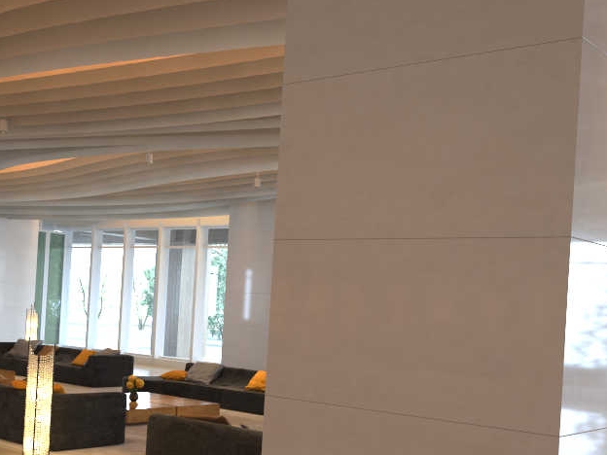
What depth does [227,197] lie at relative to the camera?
50.6 ft

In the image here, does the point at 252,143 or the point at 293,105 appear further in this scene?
the point at 252,143

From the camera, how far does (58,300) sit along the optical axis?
79.0ft

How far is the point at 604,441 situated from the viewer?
9.53ft

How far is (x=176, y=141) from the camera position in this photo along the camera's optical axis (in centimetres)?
1048

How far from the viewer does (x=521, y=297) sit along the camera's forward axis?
2.76 m

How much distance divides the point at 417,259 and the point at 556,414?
731 millimetres

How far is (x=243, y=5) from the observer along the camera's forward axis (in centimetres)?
623

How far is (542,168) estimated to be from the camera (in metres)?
2.77

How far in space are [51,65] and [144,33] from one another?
50.0 inches

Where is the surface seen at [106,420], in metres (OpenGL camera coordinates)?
(-2.11, -2.07, -9.16)

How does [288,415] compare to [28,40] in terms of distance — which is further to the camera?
[28,40]

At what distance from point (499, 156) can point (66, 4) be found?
4.84 meters

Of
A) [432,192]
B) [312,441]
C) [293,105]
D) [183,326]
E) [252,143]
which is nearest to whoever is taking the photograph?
[432,192]

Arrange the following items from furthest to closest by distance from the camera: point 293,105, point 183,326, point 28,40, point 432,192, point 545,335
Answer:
point 183,326
point 28,40
point 293,105
point 432,192
point 545,335

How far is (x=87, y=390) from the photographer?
1478 cm

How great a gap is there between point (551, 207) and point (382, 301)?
71cm

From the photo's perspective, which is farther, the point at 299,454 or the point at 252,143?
the point at 252,143

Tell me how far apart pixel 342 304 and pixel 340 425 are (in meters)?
0.45

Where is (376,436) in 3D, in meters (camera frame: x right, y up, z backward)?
(0.26, -0.75, -3.05)

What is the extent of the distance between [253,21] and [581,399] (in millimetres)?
4464

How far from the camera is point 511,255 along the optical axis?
2.80 m

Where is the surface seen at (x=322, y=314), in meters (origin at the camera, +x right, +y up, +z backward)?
(0.07, -0.33, -3.28)
